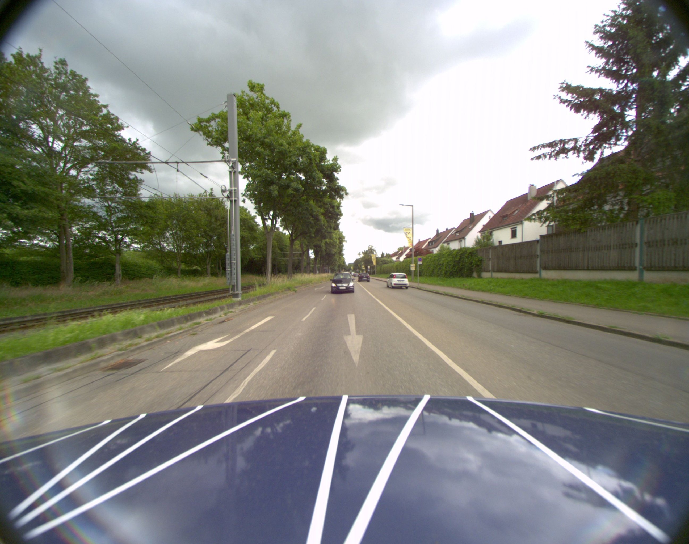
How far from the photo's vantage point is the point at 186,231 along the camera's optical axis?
2750 cm

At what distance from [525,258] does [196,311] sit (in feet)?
61.9

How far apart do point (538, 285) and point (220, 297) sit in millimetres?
23121

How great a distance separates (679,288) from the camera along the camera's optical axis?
28.0 feet

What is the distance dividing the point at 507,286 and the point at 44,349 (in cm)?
1963

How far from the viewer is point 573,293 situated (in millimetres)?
10981

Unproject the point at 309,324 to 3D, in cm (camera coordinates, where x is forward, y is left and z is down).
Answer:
(782, 116, 162)

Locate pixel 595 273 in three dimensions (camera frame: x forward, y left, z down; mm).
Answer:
(11453, -11838, -35)

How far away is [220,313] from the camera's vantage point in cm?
920

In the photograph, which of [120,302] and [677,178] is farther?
[120,302]

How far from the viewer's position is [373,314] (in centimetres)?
980

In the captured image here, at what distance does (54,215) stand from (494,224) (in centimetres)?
4665

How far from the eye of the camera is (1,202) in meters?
10.8

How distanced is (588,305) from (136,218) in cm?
2877

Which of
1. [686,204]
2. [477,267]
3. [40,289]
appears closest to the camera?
[686,204]

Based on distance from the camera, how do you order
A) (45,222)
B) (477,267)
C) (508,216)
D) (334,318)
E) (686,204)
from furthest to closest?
(508,216) → (477,267) → (45,222) → (686,204) → (334,318)

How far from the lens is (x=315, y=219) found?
1864 cm

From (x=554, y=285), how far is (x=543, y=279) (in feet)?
7.71

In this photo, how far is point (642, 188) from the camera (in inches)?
432

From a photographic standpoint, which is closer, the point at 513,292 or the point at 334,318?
the point at 334,318

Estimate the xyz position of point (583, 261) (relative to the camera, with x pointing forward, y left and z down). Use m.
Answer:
(12.01, -11.81, -0.64)

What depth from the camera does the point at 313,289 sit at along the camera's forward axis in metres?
24.7
